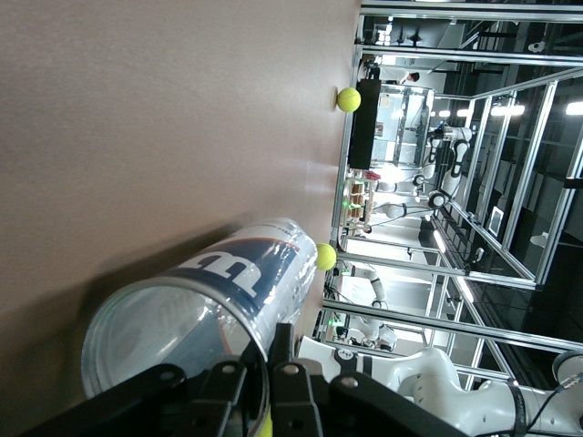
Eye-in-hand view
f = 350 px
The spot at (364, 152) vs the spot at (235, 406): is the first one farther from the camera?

yes

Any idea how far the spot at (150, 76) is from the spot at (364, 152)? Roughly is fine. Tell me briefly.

194 cm or so.

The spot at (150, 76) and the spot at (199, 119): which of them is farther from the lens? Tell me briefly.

The spot at (199, 119) is further away.

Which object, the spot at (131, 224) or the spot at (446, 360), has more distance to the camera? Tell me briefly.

That's the spot at (446, 360).

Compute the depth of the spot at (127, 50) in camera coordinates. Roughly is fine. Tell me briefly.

About 14 cm from the camera.

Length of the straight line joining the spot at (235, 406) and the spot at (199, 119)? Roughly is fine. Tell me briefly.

The distance is about 17 cm.

